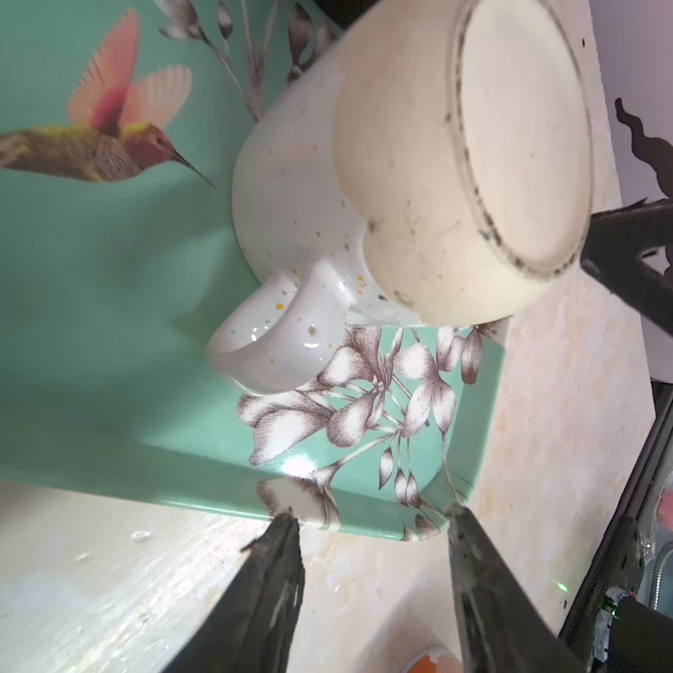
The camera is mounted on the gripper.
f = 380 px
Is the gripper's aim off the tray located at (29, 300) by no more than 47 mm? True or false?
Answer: False.
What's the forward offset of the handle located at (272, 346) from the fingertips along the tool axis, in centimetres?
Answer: 2.6 cm.
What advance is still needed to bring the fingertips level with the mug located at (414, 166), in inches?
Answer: 0.8 in.
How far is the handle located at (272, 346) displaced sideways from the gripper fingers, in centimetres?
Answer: Left: 2.5 cm.
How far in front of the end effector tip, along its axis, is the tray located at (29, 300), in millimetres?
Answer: 36 mm.
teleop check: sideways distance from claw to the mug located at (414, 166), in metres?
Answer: Right: 0.010 m.
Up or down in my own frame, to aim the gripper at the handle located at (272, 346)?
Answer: Up.
